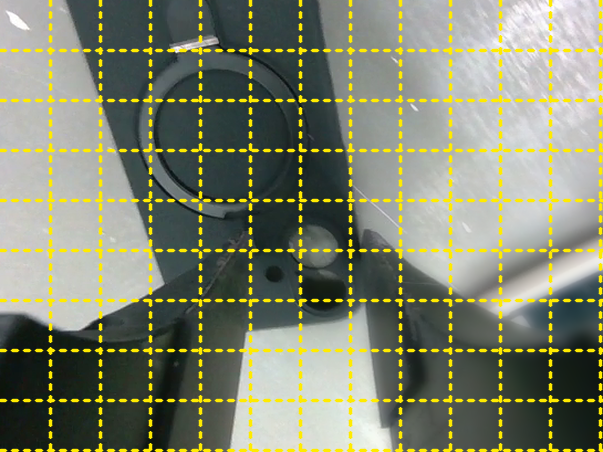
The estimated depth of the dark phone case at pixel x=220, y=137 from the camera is 141mm.
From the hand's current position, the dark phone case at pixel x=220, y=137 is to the left.
